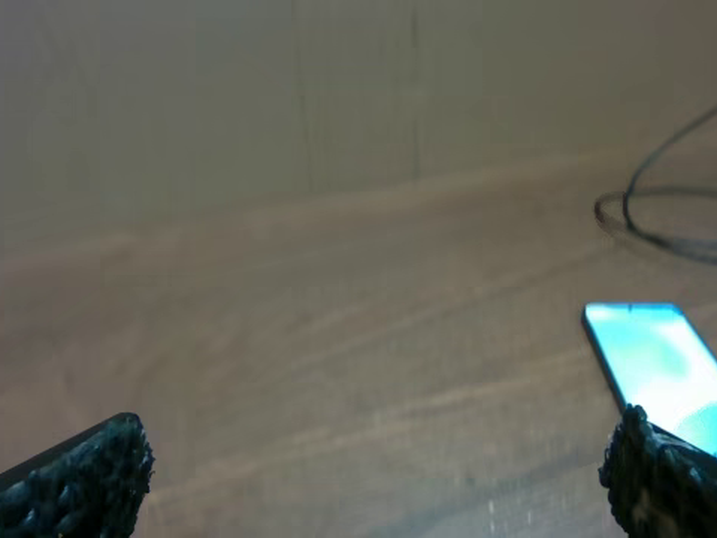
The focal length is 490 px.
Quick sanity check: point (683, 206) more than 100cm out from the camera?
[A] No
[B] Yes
A
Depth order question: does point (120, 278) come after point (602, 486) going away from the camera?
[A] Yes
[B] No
A
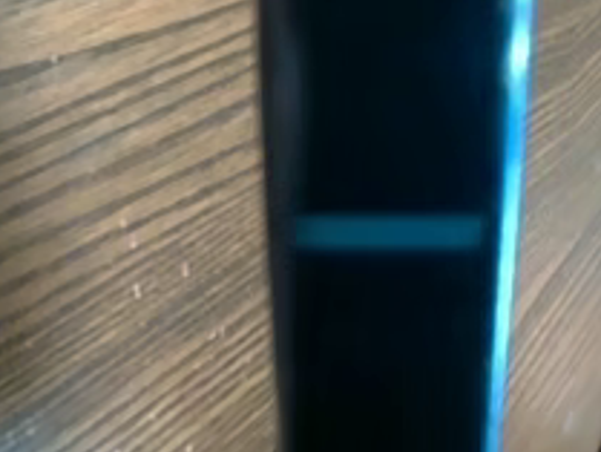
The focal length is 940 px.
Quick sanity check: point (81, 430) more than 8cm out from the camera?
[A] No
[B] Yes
B
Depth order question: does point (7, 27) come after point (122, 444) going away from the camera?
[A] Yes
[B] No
B
